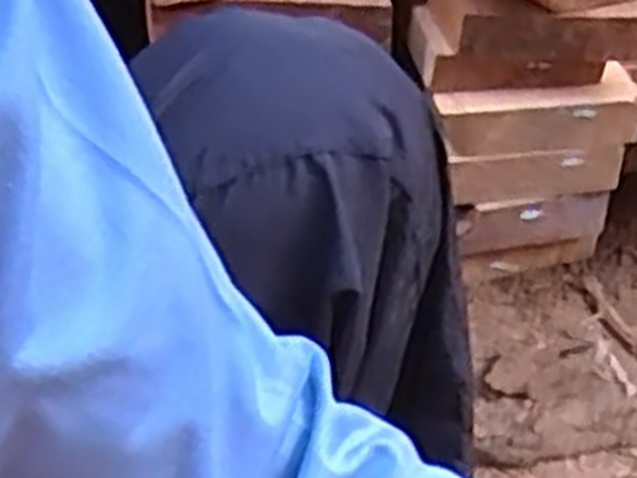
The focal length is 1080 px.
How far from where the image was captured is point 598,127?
1.942 ft

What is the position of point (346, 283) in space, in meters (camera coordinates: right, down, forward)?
(0.010, 0.014, 0.355)

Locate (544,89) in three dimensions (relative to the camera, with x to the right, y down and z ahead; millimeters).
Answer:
(126, -83, 587)

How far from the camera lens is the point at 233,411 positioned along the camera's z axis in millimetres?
302

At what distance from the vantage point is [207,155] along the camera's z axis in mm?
352

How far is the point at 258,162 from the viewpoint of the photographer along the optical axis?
13.77 inches

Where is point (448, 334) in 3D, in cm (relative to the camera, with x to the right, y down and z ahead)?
(5.4, 3.9, 44.8)

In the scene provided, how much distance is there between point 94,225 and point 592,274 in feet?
2.370

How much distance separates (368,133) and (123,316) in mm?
112

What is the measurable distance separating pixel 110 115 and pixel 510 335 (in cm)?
64.8

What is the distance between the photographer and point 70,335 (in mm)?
274

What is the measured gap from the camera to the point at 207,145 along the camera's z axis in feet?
1.154

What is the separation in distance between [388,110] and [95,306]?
13.3 cm

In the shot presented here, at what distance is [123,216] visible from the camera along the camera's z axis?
0.286m

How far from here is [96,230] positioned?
0.927 ft

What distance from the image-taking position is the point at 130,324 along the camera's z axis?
282 millimetres
